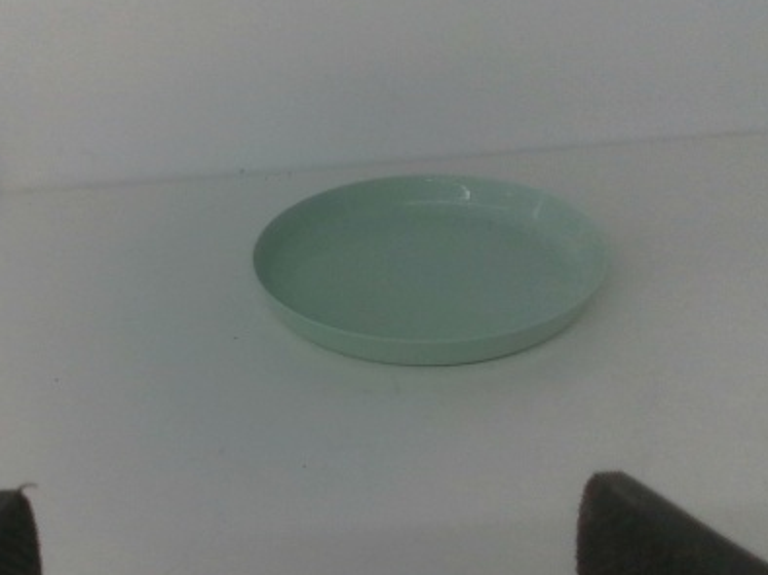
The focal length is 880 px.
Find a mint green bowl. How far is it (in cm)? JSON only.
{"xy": [425, 269], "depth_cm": 48.0}
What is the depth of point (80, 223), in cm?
57.3
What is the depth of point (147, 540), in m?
0.329
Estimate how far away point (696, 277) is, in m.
0.452
